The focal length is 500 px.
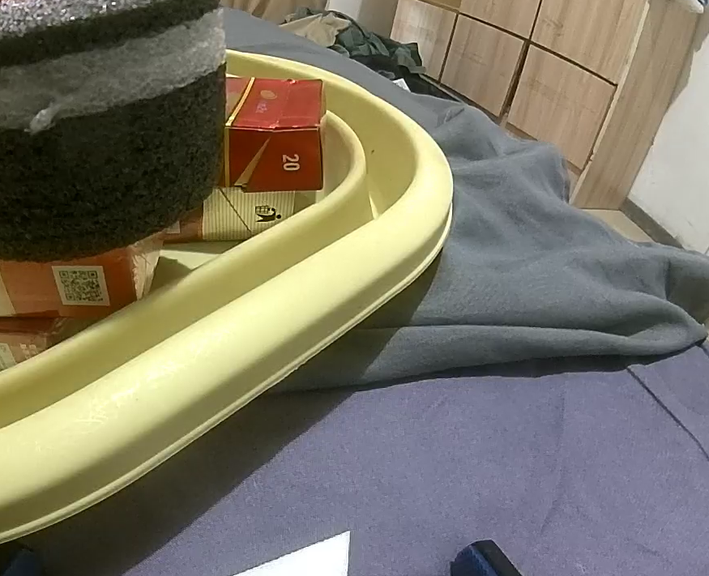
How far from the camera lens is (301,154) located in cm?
14.3

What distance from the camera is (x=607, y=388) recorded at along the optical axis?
0.658ft

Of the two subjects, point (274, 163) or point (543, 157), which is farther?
point (543, 157)

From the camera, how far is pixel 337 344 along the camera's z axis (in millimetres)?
161

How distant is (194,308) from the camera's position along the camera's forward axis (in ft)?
0.376

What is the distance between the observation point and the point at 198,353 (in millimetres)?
91

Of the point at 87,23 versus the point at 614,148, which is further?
the point at 614,148

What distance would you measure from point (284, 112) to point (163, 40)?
0.067 m

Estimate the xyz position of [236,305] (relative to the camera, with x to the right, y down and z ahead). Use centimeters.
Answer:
(-2.4, 0.3, 10.3)

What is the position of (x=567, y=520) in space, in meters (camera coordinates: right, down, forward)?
(0.074, 0.071, 0.146)

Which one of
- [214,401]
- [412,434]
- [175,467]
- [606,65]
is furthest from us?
[606,65]

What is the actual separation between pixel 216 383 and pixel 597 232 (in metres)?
0.245

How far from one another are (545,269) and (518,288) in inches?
1.04

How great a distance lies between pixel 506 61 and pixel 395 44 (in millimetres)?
423

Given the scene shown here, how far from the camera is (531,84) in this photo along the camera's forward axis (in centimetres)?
172.9

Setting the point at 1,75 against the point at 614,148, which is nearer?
the point at 1,75

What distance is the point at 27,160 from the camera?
7.7 cm

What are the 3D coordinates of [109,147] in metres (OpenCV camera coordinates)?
(-0.042, -0.027, 0.083)

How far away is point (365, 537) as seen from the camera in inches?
4.93

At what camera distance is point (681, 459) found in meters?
0.181

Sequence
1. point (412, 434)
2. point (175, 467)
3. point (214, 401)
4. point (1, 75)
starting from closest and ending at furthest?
point (1, 75) → point (214, 401) → point (175, 467) → point (412, 434)

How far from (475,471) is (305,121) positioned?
0.382ft

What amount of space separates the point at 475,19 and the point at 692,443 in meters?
2.047
